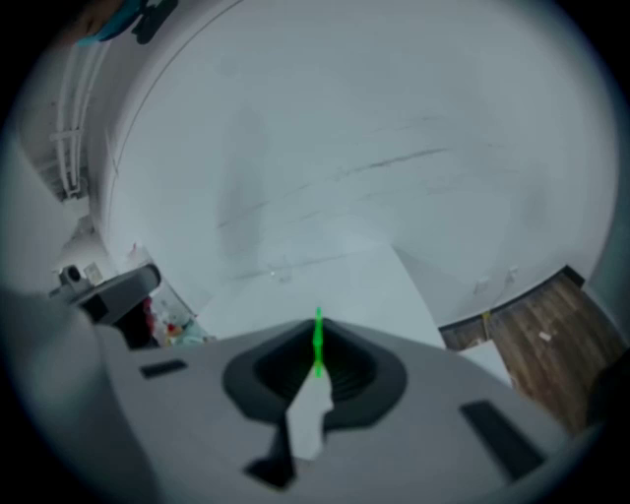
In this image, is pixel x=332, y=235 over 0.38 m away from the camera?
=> Yes.
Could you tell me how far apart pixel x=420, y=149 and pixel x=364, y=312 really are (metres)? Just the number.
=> 0.522
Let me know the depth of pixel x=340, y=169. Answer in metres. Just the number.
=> 0.455
